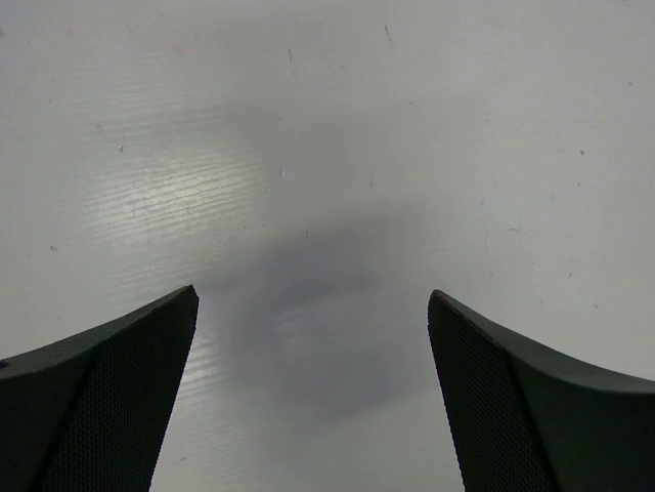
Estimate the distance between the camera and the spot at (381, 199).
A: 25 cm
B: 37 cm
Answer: A
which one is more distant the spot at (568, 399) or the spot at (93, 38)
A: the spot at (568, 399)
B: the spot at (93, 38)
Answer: B
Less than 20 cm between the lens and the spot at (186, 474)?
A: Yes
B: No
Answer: B
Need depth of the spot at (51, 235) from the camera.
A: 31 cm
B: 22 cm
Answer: B
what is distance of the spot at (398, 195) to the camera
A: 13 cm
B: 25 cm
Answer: B
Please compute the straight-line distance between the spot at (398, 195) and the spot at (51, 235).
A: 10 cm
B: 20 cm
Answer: B
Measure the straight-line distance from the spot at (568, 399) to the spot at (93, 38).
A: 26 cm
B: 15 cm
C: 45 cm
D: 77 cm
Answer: A
